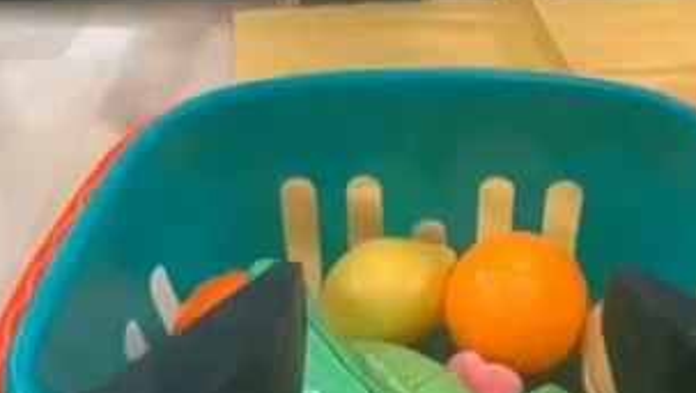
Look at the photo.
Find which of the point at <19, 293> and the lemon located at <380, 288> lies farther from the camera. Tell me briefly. Probably the lemon located at <380, 288>.
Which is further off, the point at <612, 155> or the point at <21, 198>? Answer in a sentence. The point at <21, 198> is the farther one.
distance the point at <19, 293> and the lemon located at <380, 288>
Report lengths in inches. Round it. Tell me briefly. ~5 inches
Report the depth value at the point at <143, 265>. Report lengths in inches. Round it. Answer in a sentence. The depth is 10 inches.
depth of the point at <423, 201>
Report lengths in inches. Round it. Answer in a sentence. The depth is 12 inches.
